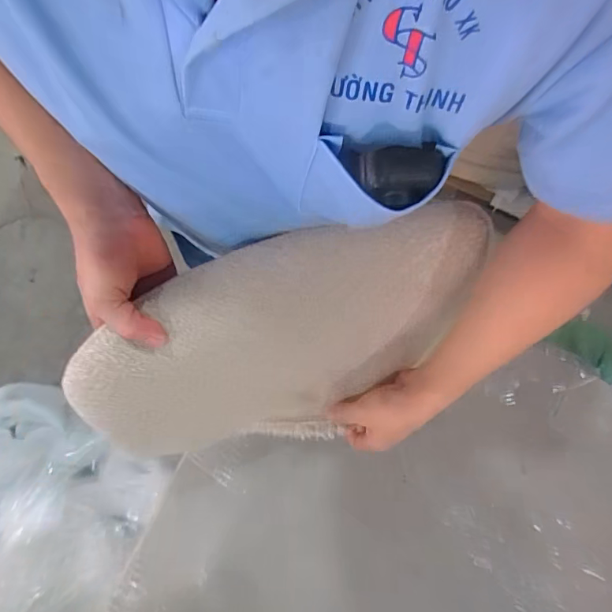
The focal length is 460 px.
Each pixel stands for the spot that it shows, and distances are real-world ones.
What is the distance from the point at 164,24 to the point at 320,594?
0.628m

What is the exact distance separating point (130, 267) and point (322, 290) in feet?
0.560

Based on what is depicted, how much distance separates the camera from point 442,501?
1.970 feet

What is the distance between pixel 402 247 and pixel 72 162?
29.4cm

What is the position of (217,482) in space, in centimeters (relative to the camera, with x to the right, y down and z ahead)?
(-11.9, 23.6, 61.4)

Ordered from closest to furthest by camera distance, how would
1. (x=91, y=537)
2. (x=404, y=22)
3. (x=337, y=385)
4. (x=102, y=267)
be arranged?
(x=404, y=22) < (x=102, y=267) < (x=337, y=385) < (x=91, y=537)

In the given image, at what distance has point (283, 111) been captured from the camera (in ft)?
0.811

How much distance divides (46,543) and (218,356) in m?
0.570

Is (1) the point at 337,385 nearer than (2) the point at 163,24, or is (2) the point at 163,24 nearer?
(2) the point at 163,24

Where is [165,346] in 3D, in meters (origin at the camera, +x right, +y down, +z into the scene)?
(-0.126, 0.036, 0.408)

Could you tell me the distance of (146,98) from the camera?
0.835ft

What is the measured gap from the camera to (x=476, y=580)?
22.81 inches

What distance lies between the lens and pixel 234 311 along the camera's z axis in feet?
1.359

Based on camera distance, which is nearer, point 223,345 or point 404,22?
point 404,22

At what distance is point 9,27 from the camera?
231 millimetres

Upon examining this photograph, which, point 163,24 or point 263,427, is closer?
point 163,24

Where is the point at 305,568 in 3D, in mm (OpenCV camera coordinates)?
(-1, 340, 594)

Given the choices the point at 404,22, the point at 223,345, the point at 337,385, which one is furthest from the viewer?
the point at 337,385

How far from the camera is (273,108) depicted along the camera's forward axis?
0.810 feet

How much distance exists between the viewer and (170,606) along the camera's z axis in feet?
1.902

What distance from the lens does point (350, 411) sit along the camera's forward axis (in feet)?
1.727

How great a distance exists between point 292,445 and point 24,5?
52.0cm

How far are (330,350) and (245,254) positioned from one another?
5.57 inches
